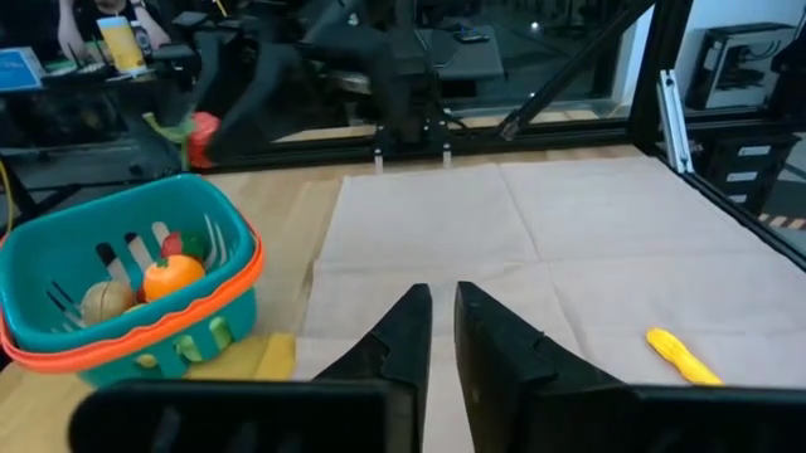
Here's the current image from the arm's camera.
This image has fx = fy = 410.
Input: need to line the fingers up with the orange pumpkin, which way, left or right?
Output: left
